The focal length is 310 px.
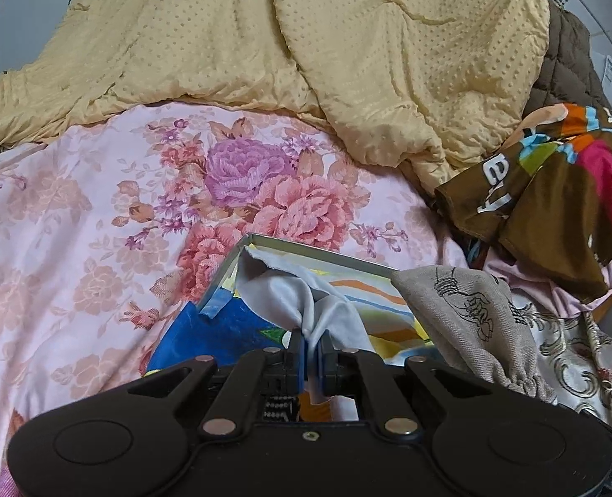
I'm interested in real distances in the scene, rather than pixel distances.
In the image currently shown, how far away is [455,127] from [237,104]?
15.24 inches

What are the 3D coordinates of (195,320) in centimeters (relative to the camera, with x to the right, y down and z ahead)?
(-9.5, 6.1, 24.9)

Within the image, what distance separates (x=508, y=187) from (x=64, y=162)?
26.70 inches

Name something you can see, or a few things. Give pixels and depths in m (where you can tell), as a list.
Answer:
- bunched pale grey-white cloth (282, 292): 0.157 m
- brown quilted jacket (564, 64)
- colourful metal-rimmed tray (307, 251): 0.369 m
- brown multicoloured towel (556, 193): 0.343 m
- yellow dotted quilt (307, 60): 0.500 m
- pink floral bedsheet (100, 226): 0.293 m

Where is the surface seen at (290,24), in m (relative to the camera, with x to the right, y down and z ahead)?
(-0.032, -0.453, 0.506)

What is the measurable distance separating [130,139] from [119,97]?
0.110m

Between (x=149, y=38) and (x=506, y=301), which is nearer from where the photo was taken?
(x=506, y=301)

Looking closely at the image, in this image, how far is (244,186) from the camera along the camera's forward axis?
412 mm

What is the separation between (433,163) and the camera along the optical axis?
0.465m

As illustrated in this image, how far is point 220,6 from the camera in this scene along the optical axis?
0.477 m

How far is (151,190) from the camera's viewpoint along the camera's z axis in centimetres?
35.0

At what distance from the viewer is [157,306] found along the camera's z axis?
0.257 m

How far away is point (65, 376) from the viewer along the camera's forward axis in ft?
0.542

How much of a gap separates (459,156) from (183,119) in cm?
45.8

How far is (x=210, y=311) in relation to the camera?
26.3 cm

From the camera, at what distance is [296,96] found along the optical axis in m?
0.472

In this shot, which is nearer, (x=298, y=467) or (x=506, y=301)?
(x=298, y=467)

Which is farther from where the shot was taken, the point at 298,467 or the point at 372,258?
the point at 372,258
